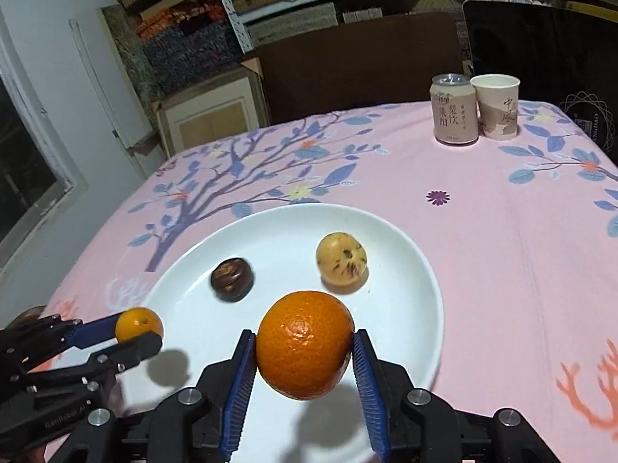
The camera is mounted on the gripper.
Operator: Measured side to side, is the yellow speckled fruit @ [341, 258] larger than 7 cm? Write 1 for yes and 0 for no.
Robot: 0
Operator: Measured side to side, is the orange @ [307, 329] larger than 2 cm? Write 1 for yes and 0 for no.
Robot: 1
Operator: What distance separates the can @ [454, 101] from the orange @ [307, 329]?
Robot: 36.9 cm
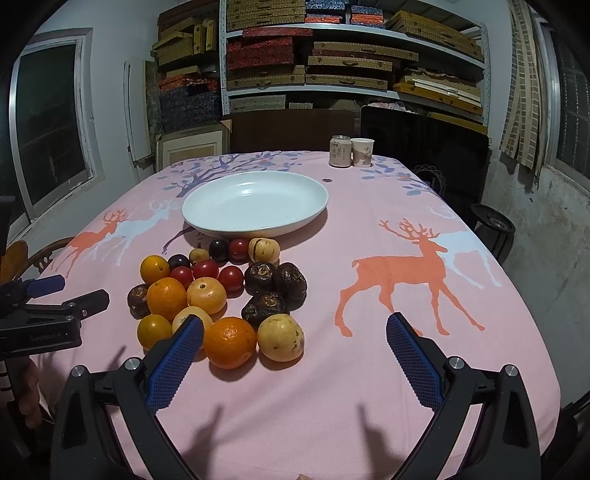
Operator: What distance separates the can @ [341, 145] from the orange @ [230, 340]?
Robot: 59.5 cm
